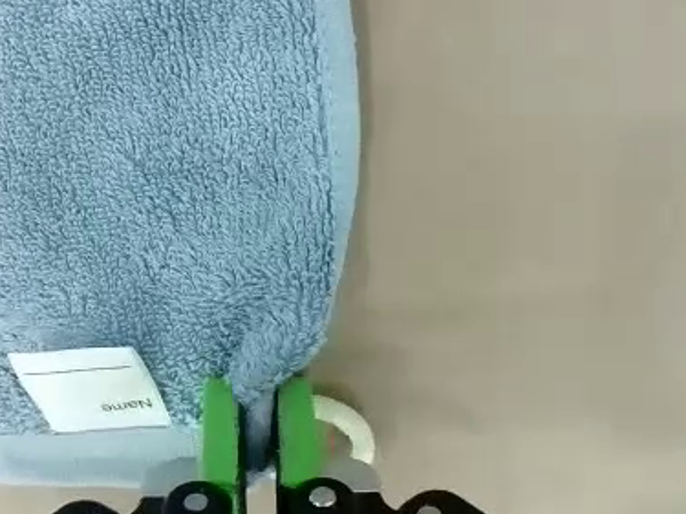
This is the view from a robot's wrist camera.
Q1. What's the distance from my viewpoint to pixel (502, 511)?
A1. 18.1cm

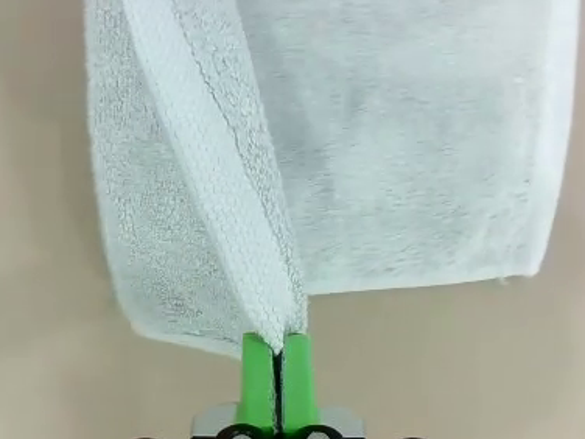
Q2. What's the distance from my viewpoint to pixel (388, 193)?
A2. 24.9cm

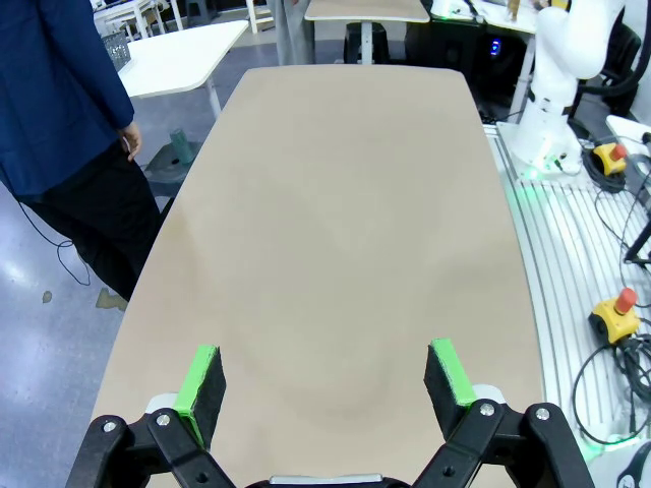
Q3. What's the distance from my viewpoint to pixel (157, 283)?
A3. 53.7cm

